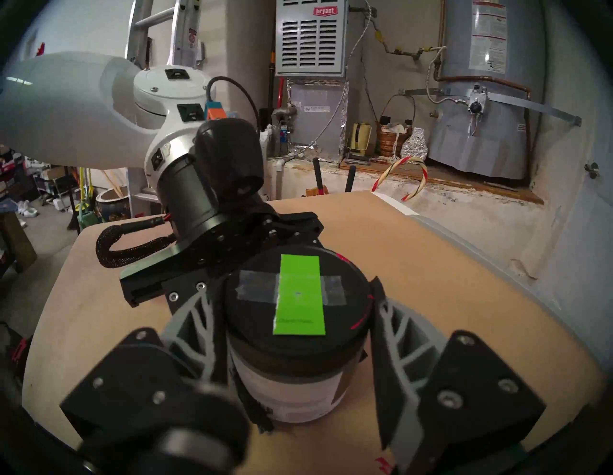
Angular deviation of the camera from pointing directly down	57 degrees
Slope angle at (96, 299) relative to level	0 degrees
